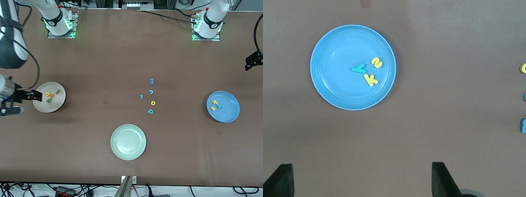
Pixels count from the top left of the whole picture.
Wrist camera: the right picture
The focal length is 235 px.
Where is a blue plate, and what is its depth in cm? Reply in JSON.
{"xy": [335, 79], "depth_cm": 56.2}
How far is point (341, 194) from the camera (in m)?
0.61
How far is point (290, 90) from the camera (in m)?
0.57
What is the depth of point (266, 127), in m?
0.58
